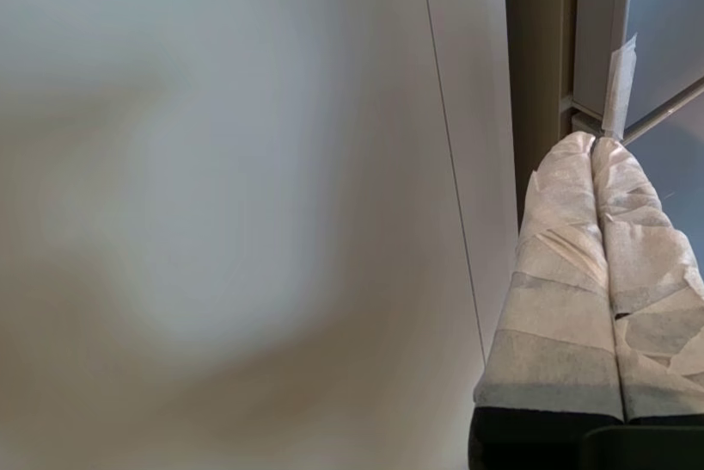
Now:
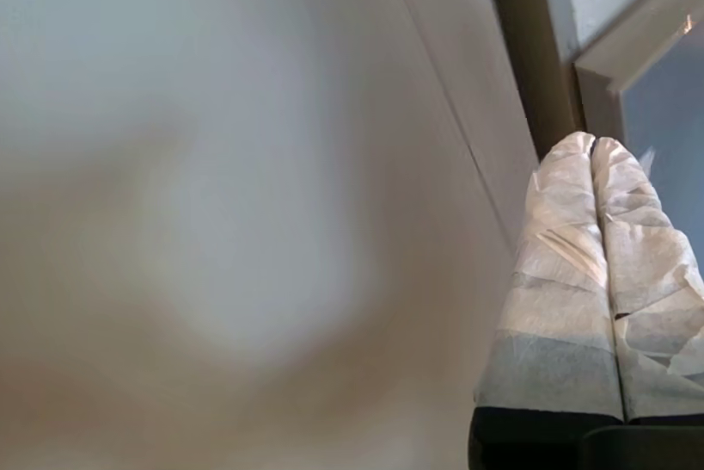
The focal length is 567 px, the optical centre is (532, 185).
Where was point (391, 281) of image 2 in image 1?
[351, 300]
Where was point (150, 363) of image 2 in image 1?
[91, 342]
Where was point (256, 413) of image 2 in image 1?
[184, 413]
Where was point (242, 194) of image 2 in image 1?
[228, 187]
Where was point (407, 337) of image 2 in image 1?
[353, 360]
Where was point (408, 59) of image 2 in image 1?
[416, 87]
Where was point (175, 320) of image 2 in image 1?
[129, 302]
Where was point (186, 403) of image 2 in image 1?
[115, 391]
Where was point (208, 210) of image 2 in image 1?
[191, 196]
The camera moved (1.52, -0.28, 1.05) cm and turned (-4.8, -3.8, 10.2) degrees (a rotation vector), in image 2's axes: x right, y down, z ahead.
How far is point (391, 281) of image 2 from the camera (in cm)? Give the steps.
Match in image 1: (351, 300)
Lens distortion: small
Corrected for the turn = (351, 300) rotated by (4.8, 3.8, -10.2) degrees = (412, 276)
Disparity in x = 412 − 391 = 21 px
Pixels from centre = 412 − 532 = -120 px
Depth = (focal length × move right − pixels from centre × move ahead) ÷ disparity = (567 × 1.52 − (-120) × 1.05) ÷ 21 = (861.84 − (-126)) ÷ 21 = 987.84 ÷ 21 = 47.0 cm
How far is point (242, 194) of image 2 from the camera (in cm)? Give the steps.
Match in image 1: (228, 187)
Lens distortion: small
Corrected for the turn = (228, 187) rotated by (4.8, 3.8, -10.2) degrees = (276, 189)
Disparity in x = 276 − 242 = 34 px
Pixels from centre = 276 − 532 = -256 px
Depth = (focal length × move right − pixels from centre × move ahead) ÷ disparity = (567 × 1.52 − (-256) × 1.05) ÷ 34 = (861.84 − (-268.8)) ÷ 34 = 1130.64 ÷ 34 = 33.3 cm
